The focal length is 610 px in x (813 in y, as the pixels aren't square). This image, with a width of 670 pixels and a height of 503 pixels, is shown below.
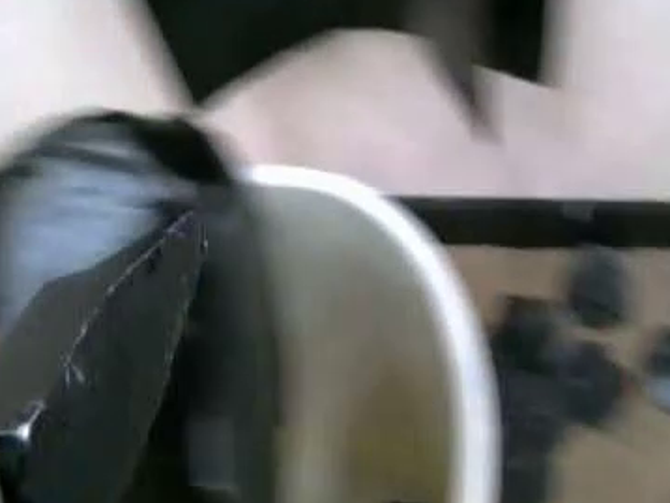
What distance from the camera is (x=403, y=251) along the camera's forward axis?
13.78 inches

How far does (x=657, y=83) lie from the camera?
460 millimetres

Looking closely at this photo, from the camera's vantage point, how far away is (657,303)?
0.56 meters

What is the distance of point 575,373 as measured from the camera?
0.55 m

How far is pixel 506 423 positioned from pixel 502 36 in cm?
27.0

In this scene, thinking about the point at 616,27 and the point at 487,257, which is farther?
the point at 487,257

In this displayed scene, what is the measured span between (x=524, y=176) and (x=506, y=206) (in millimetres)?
36

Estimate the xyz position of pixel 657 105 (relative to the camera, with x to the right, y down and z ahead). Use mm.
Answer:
(265, -90, 472)

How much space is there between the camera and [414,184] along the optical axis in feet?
2.01

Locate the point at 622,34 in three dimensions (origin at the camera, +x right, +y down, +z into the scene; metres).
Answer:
(0.219, -0.124, 0.440)

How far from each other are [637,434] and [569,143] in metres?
0.20

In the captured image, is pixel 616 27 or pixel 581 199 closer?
pixel 616 27

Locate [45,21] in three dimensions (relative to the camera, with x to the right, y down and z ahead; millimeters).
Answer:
(-266, -161, 588)

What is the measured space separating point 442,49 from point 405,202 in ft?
0.67

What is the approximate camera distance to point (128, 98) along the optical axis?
628mm

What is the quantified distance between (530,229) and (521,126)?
10.7 cm

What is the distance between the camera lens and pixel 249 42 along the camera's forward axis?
1.569 ft

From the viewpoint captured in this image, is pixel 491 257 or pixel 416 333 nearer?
pixel 416 333

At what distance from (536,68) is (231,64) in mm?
233

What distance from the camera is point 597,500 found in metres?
0.50

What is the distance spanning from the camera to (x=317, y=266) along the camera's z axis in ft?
1.32
